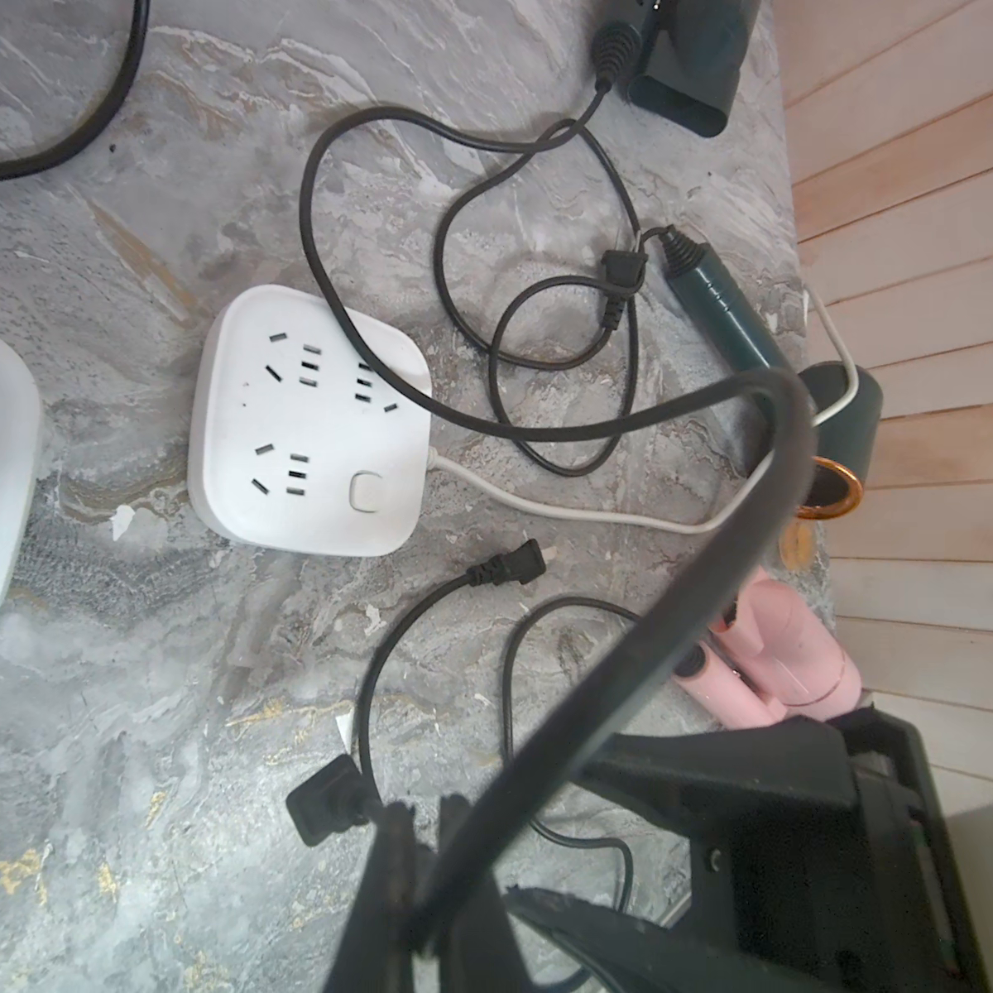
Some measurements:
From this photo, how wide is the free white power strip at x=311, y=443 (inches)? Probably around 4 inches.
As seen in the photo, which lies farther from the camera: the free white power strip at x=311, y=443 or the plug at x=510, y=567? I'd go with the plug.
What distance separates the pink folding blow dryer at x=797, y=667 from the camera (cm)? Depth: 40 centimeters.
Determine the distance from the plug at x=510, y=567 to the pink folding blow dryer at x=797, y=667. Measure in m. Just about 0.26 meters.
